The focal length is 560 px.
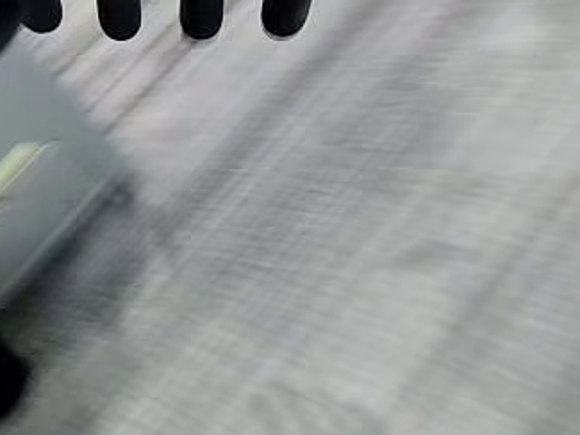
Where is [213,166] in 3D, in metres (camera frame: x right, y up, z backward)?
(-0.062, 0.041, -0.455)

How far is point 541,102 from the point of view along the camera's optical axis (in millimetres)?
451

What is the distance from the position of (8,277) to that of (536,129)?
39.6 centimetres

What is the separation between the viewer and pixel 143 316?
41.7 cm

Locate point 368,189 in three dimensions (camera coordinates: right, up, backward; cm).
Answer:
(5.6, 2.1, -43.8)

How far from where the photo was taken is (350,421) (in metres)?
0.39

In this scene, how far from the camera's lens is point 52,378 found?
0.41 meters

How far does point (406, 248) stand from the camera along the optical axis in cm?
42.1

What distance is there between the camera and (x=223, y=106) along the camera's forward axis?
475mm

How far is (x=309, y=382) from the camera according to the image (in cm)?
39.5

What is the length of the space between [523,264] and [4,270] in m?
0.35

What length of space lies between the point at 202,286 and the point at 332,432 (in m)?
0.13

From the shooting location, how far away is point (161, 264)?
429 millimetres

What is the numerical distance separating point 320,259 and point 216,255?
7.6cm

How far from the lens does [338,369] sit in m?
0.40

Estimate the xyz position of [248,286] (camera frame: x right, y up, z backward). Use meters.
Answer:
(-0.031, -0.050, -0.419)

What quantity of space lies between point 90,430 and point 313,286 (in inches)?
7.45

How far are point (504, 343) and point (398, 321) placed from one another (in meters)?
0.06
